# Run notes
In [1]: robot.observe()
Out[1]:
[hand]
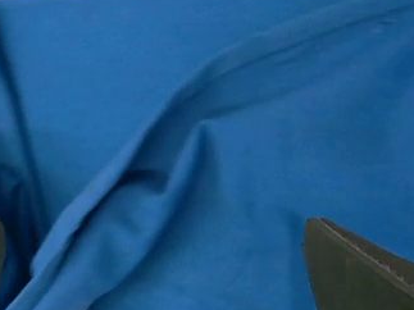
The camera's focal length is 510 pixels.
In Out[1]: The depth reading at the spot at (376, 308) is 10.5 cm.
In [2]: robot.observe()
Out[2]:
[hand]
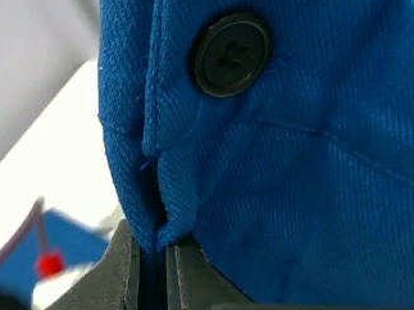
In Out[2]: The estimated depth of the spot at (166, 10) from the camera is 10.2 cm.
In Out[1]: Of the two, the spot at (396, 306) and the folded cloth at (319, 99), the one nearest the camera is the spot at (396, 306).
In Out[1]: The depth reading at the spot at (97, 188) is 34.4 cm.
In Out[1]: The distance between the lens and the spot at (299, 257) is 32.5 cm.
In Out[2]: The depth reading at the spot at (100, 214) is 67.8 cm.
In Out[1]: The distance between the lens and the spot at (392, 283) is 9.7 cm.
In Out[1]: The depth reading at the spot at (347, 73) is 30.1 cm.
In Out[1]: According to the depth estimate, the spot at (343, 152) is 30.7 cm from the camera.
